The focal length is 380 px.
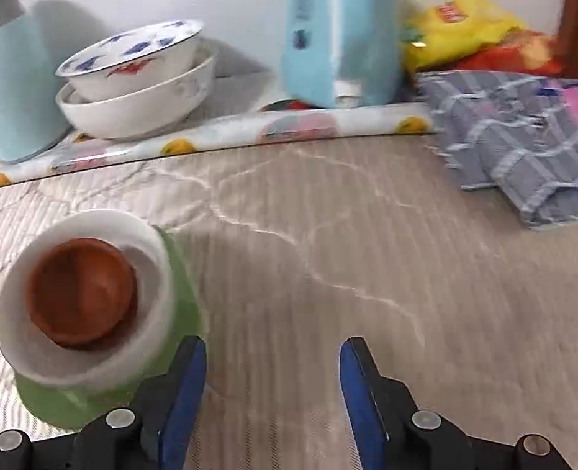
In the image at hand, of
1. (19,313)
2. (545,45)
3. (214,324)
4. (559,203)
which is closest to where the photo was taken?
(19,313)

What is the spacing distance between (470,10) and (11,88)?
59.3 cm

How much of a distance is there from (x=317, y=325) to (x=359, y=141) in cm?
21.6

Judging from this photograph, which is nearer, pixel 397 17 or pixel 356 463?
pixel 356 463

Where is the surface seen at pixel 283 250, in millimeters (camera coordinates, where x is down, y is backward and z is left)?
(12, -300, 4)

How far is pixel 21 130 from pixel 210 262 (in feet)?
1.102

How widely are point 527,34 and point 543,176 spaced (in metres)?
0.247

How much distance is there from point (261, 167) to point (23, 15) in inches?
14.63

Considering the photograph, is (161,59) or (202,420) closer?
(202,420)

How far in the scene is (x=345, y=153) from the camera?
37.9 cm

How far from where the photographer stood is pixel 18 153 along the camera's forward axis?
1.332 feet

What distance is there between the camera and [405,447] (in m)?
0.069

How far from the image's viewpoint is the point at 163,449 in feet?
0.218

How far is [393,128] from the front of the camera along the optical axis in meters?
0.383

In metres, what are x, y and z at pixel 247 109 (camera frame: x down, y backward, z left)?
(-0.152, -0.445, 0.049)

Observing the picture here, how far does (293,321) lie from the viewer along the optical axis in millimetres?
258

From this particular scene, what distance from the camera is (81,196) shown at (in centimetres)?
36.1

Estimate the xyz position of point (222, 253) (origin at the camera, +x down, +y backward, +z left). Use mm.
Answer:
(15, -302, 53)

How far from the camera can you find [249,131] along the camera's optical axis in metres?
0.378

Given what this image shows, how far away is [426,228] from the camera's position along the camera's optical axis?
1.017 feet

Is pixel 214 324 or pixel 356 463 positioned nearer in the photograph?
pixel 356 463

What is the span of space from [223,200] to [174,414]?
27.6cm

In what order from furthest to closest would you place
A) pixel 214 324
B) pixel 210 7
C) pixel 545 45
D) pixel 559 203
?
pixel 210 7, pixel 545 45, pixel 559 203, pixel 214 324
